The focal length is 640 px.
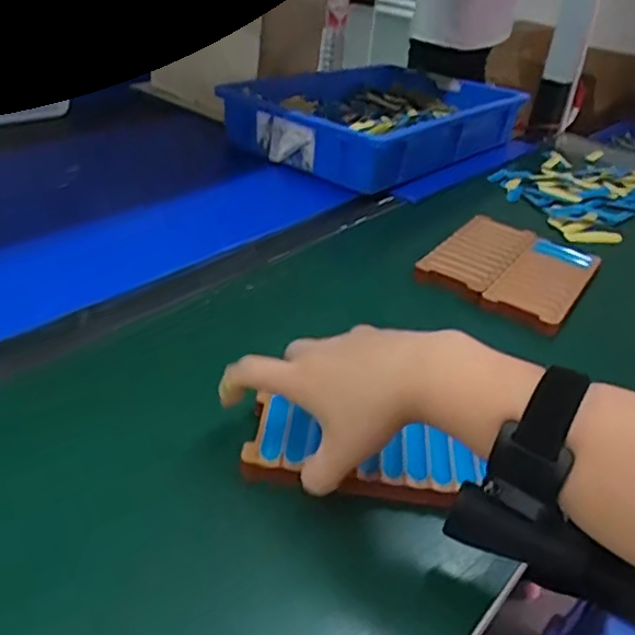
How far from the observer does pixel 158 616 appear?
15.12 inches

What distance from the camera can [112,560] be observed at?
1.279ft

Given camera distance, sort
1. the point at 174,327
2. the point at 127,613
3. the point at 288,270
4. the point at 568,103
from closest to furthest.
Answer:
the point at 127,613 → the point at 174,327 → the point at 288,270 → the point at 568,103

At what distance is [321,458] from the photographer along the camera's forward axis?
36.7cm

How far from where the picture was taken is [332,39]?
1188 millimetres

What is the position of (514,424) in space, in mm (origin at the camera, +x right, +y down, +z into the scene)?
(93, 51, 304)

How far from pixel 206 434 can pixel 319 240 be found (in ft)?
0.969

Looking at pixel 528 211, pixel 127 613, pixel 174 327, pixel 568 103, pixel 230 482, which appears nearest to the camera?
pixel 127 613

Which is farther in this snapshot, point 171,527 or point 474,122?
point 474,122

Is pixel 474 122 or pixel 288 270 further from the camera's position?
pixel 474 122

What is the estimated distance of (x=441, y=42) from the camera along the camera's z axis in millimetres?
1963

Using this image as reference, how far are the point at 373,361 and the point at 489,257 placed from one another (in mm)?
354

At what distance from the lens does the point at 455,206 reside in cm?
77.6

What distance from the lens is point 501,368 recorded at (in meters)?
0.321

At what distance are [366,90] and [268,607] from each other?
0.865 m

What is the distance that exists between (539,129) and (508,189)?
10.21 inches

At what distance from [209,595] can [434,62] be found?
195.0cm

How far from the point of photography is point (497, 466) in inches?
12.33

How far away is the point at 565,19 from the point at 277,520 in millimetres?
934

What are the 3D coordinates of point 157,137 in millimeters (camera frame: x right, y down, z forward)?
(-218, -244, 870)

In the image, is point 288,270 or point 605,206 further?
point 605,206

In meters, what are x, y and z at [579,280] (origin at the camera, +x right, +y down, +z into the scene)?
(0.260, -0.036, 0.635)

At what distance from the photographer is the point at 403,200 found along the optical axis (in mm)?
777
